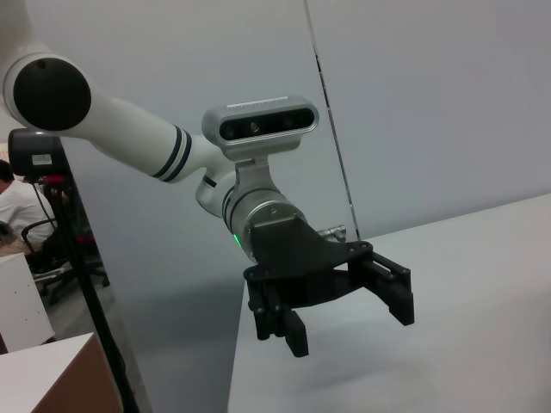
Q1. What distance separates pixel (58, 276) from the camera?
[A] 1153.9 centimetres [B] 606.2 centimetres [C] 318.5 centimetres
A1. C

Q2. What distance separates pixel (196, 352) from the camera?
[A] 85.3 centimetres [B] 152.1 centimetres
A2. A

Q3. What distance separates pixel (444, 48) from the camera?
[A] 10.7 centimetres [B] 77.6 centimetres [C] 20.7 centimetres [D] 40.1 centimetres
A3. B

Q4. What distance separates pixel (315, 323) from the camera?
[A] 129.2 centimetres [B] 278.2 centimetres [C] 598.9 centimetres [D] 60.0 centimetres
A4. D

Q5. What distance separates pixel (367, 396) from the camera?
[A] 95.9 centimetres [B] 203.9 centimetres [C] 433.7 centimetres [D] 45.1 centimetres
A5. D

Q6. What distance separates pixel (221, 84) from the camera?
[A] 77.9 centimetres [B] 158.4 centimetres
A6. A

